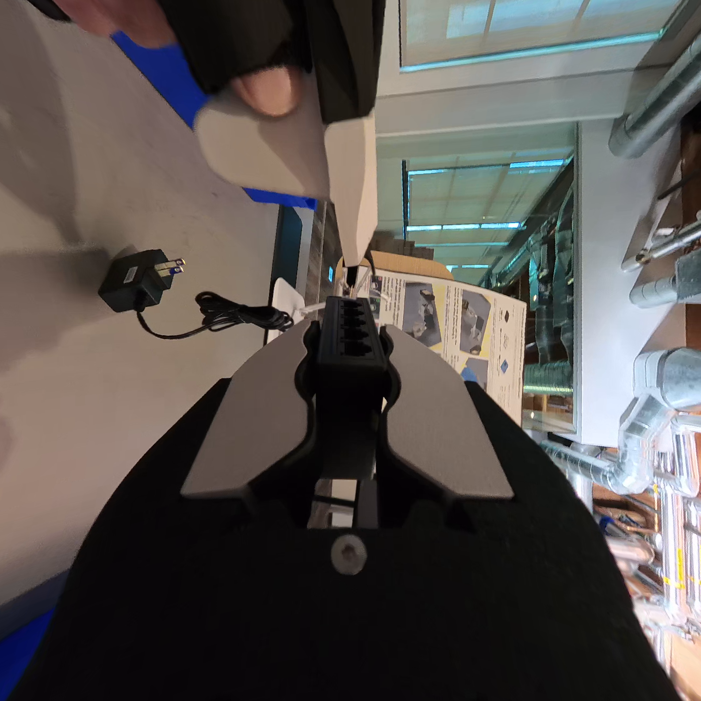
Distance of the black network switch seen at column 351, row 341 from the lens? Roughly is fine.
11 cm
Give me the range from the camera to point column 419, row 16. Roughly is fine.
236 cm
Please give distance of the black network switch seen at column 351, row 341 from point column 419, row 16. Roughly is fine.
355 cm
